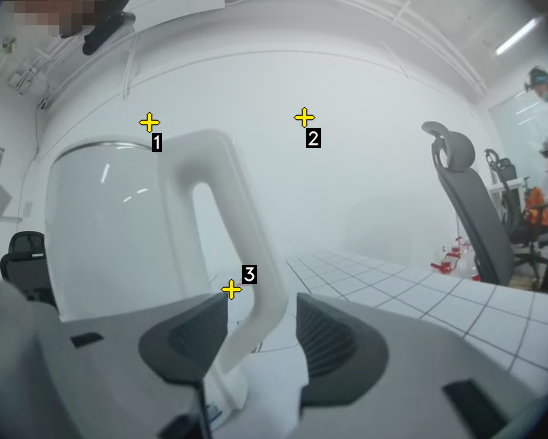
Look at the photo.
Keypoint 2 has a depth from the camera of 72.2 centimeters.
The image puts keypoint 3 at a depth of 40.6 centimeters.
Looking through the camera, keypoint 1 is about 61.6 centimeters away.
